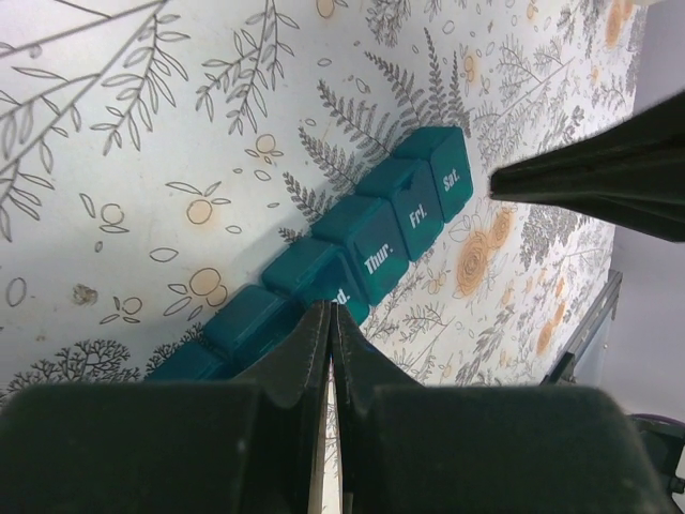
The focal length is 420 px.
Input: Depth to the point at <567, 121>, please. Give it in centimetres. Leave out the unit.
Output: 34.8
Input: Give an estimate of the distance between the point at <567, 121> and the point at <663, 329>. Give it in centimetres. Leave out the unit.
Output: 47.4
Input: How far is the point at <591, 497> from where the picture was taken in centimetres? Leave out the unit.
Output: 2.8
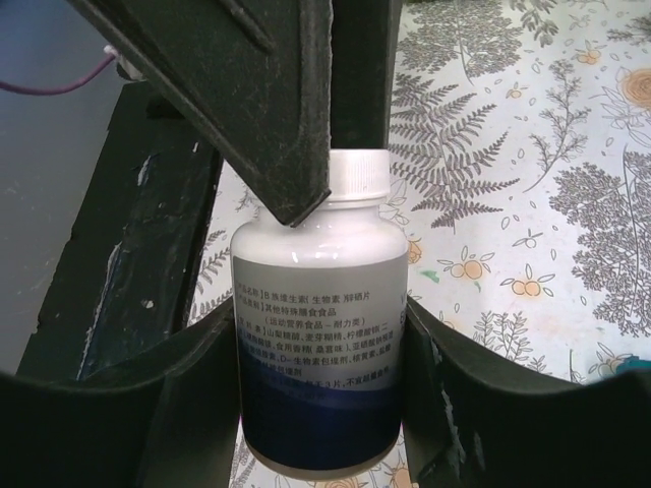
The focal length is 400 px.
Input: Depth to the point at <457, 37>, please. Give it in centimetres. Leave out the unit.
Output: 35.4
Input: Give an estimate of the distance between the point at <94, 350> and the point at <530, 40>. Give it in centimetres. Leave out the unit.
Output: 42.8
Input: How far is the point at <398, 456> from where the picture was taken in centimetres? Leave out the unit.
Output: 22.2
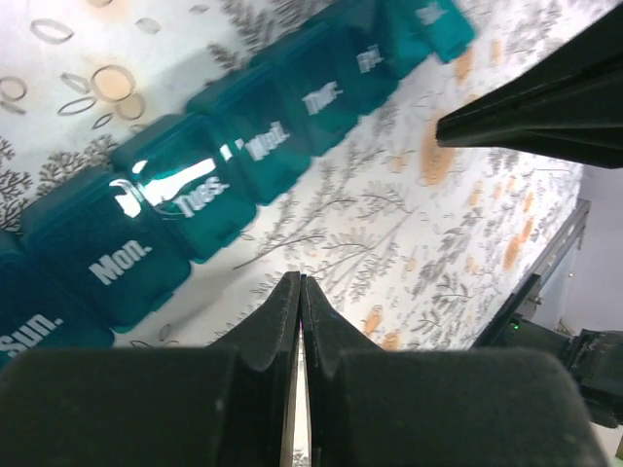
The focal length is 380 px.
Input: Depth to the point at <29, 303>, please. Give it in centimetres. Leave out the unit.
Output: 9.0
Input: Give an estimate of the distance between the point at <591, 45> and the point at <247, 148>. Give it in centimetres. Leave out the unit.
Output: 11.6
Input: How far is the point at <492, 167> from where the picture was taken in centimetres? Leave out the unit.
Output: 31.0
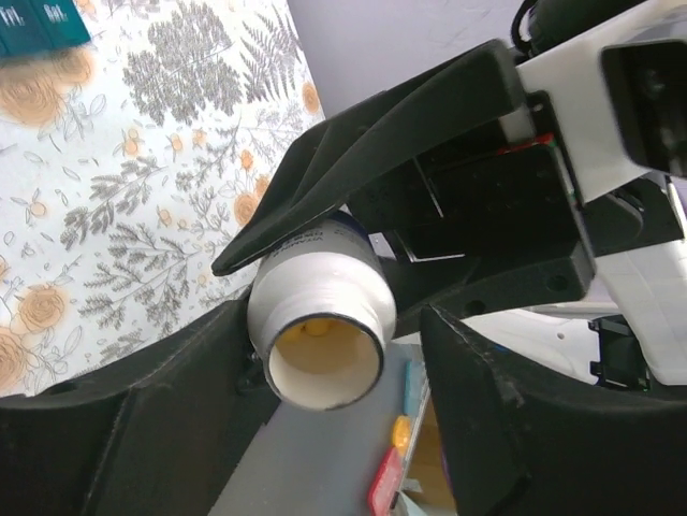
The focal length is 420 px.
Input: Depth to the point at <181, 145>, please. Give it in centimetres. Leave out the unit.
Output: 37.9
Input: Give an estimate of the distance between the point at <424, 70> and the point at <91, 283>. Give it in centimetres. Leave out the unit.
Output: 47.4
Input: How far is the point at <252, 26> from where the picture was taken in centimetres? Leave out the unit.
Output: 47.0
